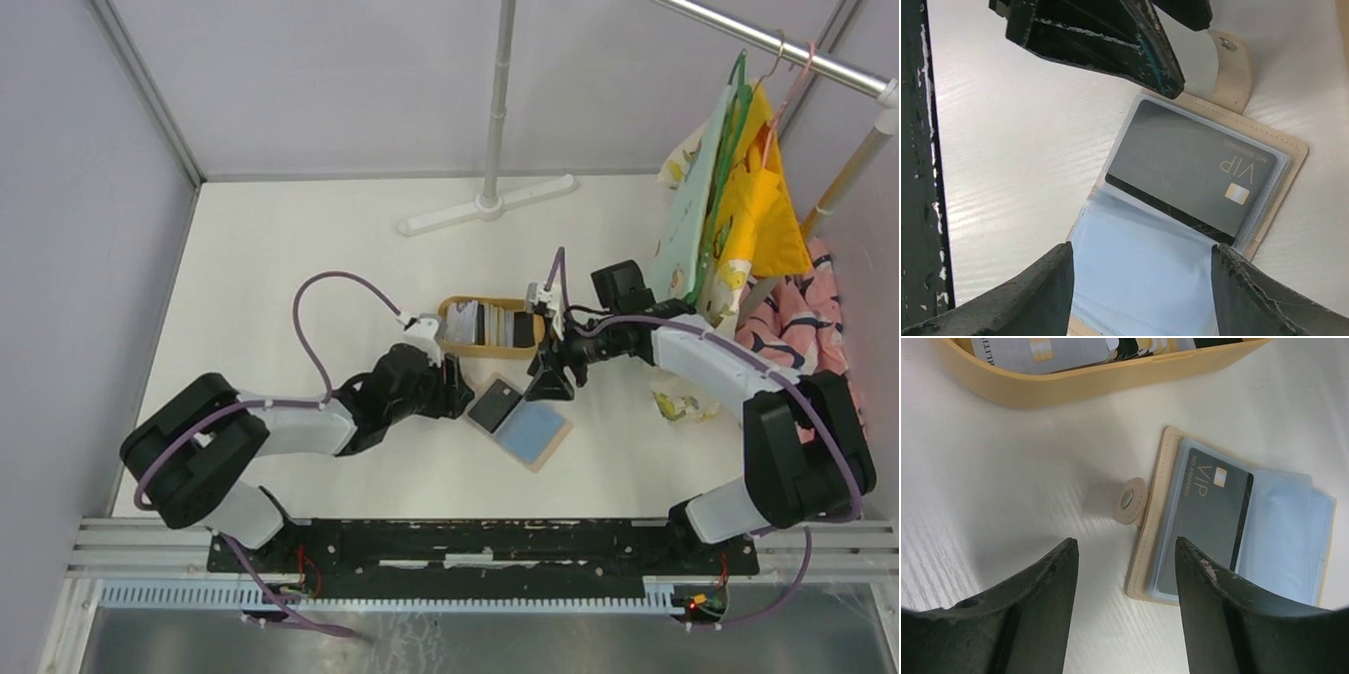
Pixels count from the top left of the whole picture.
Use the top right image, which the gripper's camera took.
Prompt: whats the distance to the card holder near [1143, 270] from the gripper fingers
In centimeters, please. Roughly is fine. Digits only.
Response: 9

